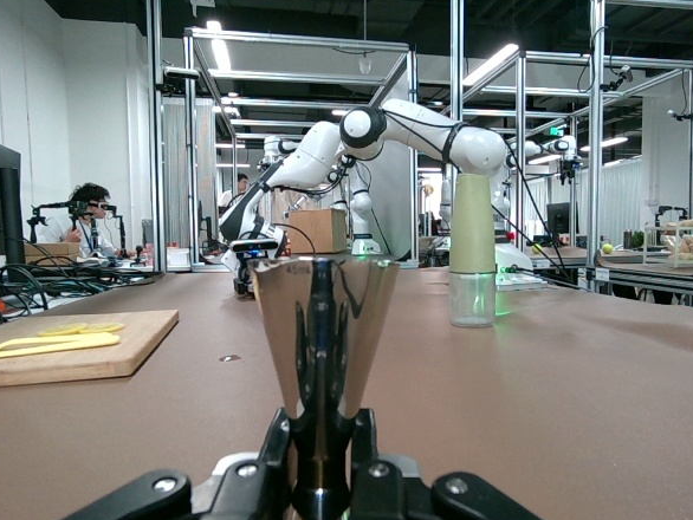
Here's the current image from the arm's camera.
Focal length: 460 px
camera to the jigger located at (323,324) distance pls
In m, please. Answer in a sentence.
From where the picture was taken, the jigger located at (323,324) is about 0.11 m away.

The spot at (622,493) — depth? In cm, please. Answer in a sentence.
The spot at (622,493) lies at roughly 24 cm from the camera.

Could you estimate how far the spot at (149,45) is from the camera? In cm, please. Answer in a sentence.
The camera sees the spot at (149,45) at a depth of 165 cm.

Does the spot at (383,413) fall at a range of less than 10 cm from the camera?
No

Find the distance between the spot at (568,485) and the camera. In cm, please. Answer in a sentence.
In camera coordinates, the spot at (568,485) has a depth of 25 cm.

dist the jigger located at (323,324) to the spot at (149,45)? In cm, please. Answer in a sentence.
The jigger located at (323,324) and the spot at (149,45) sit about 187 cm from each other.

